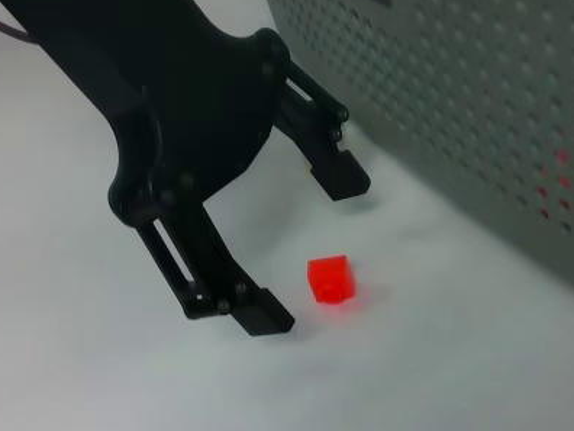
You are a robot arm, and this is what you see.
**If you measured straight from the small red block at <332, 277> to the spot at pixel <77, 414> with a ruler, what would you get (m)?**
0.114 metres

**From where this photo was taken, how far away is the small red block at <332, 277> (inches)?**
13.5 inches

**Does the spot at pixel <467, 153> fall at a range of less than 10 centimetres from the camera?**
no

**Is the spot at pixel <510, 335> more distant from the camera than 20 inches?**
no

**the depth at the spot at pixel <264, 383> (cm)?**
33.2 centimetres

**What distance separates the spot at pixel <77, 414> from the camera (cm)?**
34.9 centimetres

